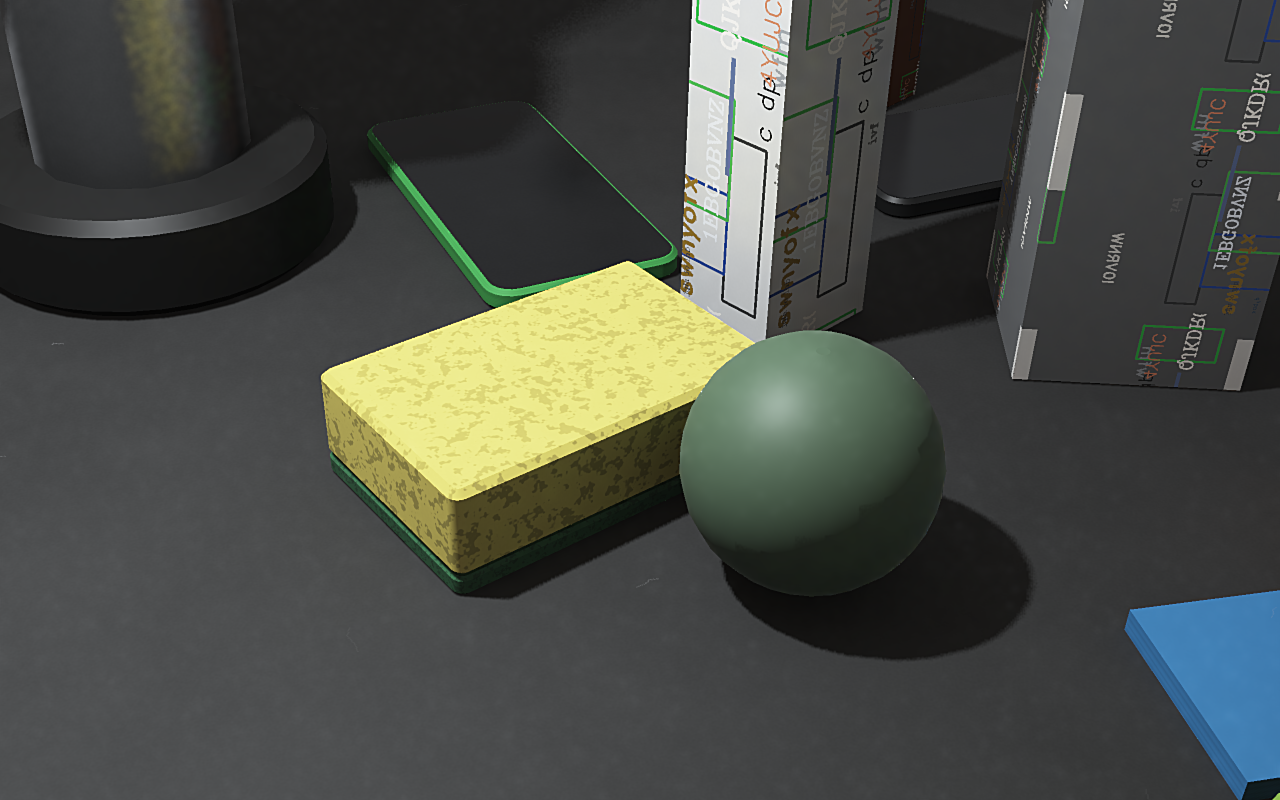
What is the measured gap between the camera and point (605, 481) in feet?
1.327

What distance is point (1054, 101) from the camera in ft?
1.442

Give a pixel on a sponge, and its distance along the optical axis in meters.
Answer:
[526, 421], 0.398 meters

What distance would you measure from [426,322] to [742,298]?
0.344 ft

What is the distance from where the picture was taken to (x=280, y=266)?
51.6 centimetres

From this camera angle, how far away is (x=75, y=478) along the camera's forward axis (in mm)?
429

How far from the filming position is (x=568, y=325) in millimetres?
438

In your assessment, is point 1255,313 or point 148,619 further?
point 1255,313

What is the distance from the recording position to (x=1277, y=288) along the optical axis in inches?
20.91

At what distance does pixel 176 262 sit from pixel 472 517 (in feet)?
0.561

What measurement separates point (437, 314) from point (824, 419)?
19.0cm

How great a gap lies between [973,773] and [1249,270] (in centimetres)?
19.4

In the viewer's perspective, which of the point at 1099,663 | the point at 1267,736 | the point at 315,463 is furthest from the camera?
the point at 315,463

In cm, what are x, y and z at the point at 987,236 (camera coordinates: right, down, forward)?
(12.7, -6.0, 55.8)

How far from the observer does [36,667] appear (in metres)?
0.367

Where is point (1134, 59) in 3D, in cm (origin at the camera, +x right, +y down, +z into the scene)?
(13.6, -9.3, 41.8)

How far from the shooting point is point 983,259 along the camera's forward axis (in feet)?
1.785

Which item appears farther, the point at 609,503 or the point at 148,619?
the point at 609,503
